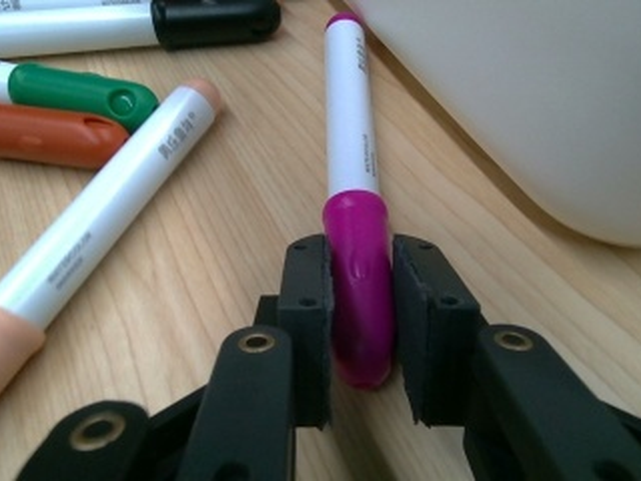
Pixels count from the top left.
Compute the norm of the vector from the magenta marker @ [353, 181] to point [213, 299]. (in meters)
approximately 0.048 meters
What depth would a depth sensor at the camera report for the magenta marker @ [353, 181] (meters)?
approximately 0.101 meters
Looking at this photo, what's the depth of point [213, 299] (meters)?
approximately 0.114 meters
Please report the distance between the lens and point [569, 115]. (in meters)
approximately 0.096 meters
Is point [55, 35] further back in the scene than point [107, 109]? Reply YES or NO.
YES
